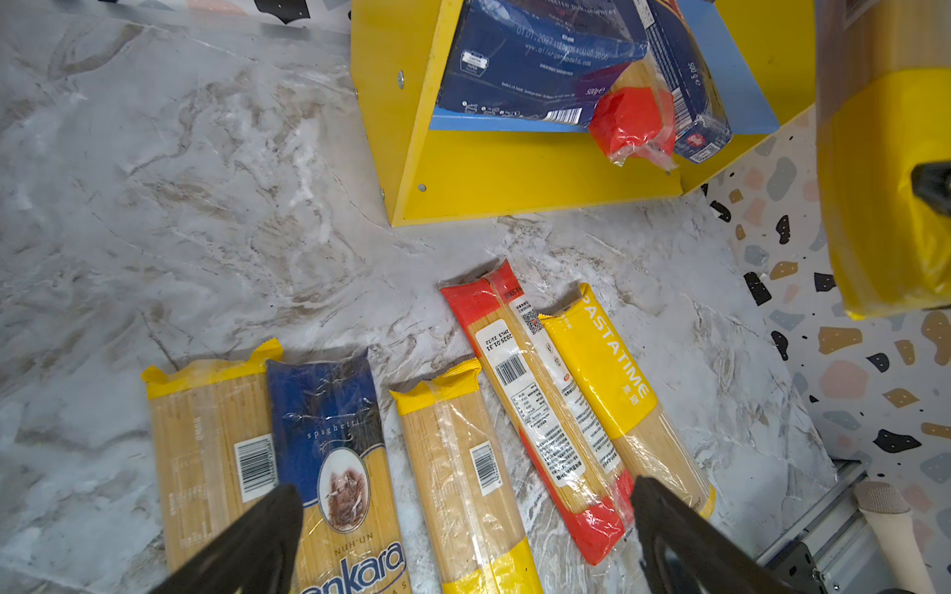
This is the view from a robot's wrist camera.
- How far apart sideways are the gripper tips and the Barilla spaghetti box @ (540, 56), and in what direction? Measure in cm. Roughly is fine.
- Right by 5 centimeters
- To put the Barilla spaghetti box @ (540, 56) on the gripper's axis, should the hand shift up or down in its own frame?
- Up
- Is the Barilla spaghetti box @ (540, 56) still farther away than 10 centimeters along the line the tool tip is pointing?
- Yes
